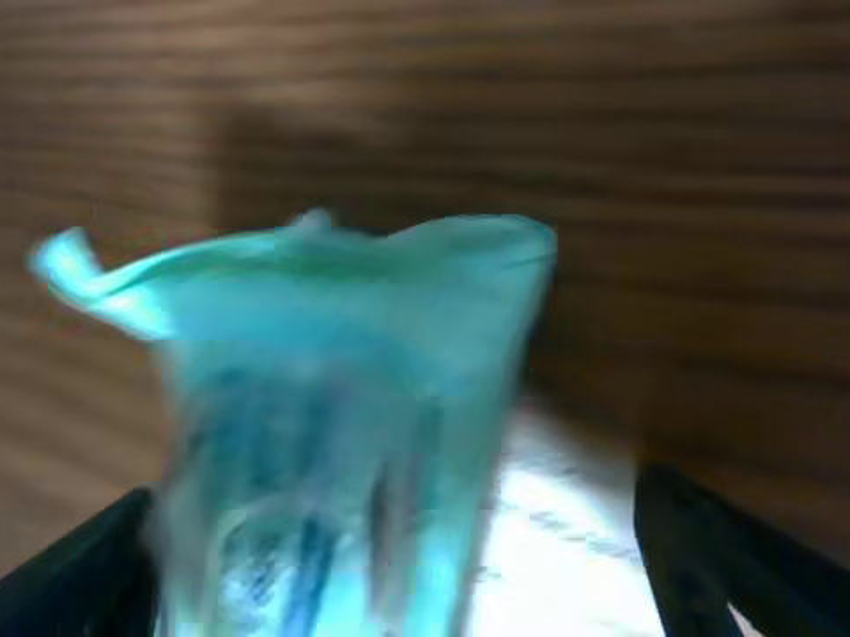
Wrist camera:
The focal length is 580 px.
Determine the lateral and vertical displacement of the end effector required to align it with the teal tissue packet in the end effector's frame.
0.7 centimeters left / 3.3 centimeters up
